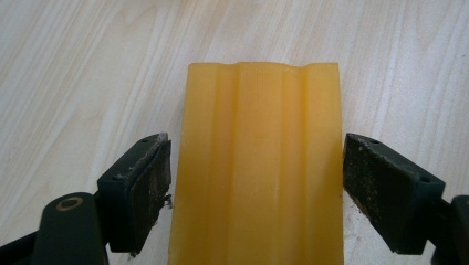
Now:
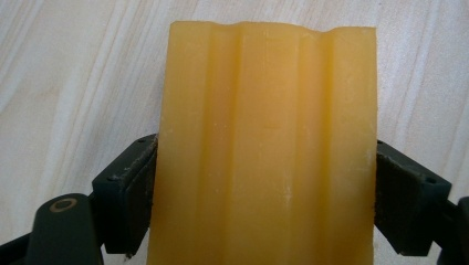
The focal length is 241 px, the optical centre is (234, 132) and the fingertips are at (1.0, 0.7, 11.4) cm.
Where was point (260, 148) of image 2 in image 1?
[254, 153]
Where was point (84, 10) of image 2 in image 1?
[123, 55]
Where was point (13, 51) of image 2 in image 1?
[71, 87]
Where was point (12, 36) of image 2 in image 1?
[71, 77]
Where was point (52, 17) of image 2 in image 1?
[100, 61]
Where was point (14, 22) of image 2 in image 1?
[73, 66]
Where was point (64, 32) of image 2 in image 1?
[108, 72]
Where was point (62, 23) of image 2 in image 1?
[107, 65]
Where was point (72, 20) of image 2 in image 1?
[114, 63]
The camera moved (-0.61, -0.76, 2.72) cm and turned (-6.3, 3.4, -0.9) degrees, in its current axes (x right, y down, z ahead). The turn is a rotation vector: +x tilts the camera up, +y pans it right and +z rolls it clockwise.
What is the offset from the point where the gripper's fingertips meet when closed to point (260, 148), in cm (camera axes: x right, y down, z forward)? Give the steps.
In image 1: (254, 153)
Lens distortion: small
Corrected for the turn = (254, 153) rotated by (6.3, -3.4, 0.9) degrees = (239, 127)
Disparity in x = 239 − 260 = -21 px
Pixels from centre = 239 − 234 = 5 px
Depth = (focal length × move right − pixels from centre × move ahead) ÷ disparity = (241 × (-0.61) − 5 × 2.72) ÷ (-21) = (-147.01 − 13.6) ÷ (-21) = -160.61 ÷ (-21) = 7.6 cm
Right of the camera = (x − centre x) × depth ÷ focal length = (260 − 234) × 7.6 ÷ 241 = 0.8 cm
Down from the camera = (y − centre y) × depth ÷ focal length = (148 − 132) × 7.6 ÷ 241 = 0.5 cm
Offset = (right, down, depth) − fingertips = (0.8, 0.5, 7.6) − (1.0, 0.7, 11.4) = (-0.2, -0.2, -3.8) cm
Between the fingers? maybe
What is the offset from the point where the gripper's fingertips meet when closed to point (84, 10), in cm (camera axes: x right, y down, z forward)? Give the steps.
In image 1: (123, 55)
Lens distortion: small
Corrected for the turn = (123, 55) rotated by (6.3, -3.4, 0.9) degrees = (101, 20)
Disparity in x = 101 − 84 = 17 px
Pixels from centre = 101 − 234 = -133 px
Depth = (focal length × move right − pixels from centre × move ahead) ÷ disparity = (241 × (-0.61) − (-133) × 2.72) ÷ 17 = (-147.01 − (-361.76)) ÷ 17 = 214.75 ÷ 17 = 12.6 cm
Right of the camera = (x − centre x) × depth ÷ focal length = (84 − 234) × 12.6 ÷ 241 = -7.8 cm
Down from the camera = (y − centre y) × depth ÷ focal length = (10 − 132) × 12.6 ÷ 241 = -6.4 cm
Offset = (right, down, depth) − fingertips = (-7.8, -6.4, 12.6) − (1.0, 0.7, 11.4) = (-8.8, -7.1, 1.2) cm
Between the fingers? no
